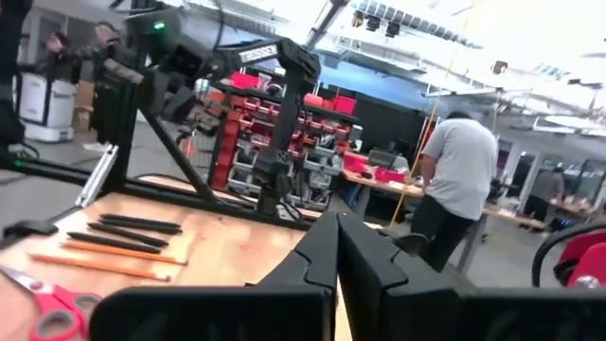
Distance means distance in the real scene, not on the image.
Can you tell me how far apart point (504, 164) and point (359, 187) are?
9.584 ft

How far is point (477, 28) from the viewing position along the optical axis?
3.521 meters

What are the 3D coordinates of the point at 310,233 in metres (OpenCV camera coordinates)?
(0.001, 0.018, 0.086)

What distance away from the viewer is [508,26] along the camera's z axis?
3376mm

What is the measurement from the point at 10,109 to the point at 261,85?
1.797m

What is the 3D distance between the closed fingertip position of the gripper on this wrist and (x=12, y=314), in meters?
0.394

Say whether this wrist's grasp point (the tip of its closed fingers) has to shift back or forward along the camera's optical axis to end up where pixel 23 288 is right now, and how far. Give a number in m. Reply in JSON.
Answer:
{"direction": "forward", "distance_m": 0.239}

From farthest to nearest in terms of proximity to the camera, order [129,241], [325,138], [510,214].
[510,214]
[325,138]
[129,241]

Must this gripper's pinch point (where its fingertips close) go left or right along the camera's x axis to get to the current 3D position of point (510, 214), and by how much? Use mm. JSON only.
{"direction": "right", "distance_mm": 1717}

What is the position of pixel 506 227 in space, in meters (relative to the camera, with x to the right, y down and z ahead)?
(3.380, 0.964, 5.110)

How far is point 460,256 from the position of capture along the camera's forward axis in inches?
118.00

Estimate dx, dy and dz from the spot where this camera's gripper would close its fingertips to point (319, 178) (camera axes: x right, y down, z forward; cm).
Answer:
(9.6, 4.0, 213.1)

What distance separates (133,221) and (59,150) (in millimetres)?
3406

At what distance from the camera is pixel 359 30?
4.162 m

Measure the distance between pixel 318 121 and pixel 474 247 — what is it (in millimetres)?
1841

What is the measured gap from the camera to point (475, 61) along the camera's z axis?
13.127 feet

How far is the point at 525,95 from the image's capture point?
438.6 centimetres

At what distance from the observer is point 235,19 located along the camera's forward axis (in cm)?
424.5

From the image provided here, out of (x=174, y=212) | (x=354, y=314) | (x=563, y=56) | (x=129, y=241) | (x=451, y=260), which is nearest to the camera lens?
(x=354, y=314)

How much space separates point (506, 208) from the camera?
2.700 metres

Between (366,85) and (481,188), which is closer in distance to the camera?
(481,188)

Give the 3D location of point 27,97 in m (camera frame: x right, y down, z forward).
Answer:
(-2.864, -0.757, 3.137)

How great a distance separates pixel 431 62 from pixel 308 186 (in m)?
3.167

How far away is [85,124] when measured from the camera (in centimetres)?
352.8

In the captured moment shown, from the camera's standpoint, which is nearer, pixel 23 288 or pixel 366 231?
pixel 366 231

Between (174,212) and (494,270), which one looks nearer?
(174,212)

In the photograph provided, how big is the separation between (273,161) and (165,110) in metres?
0.338
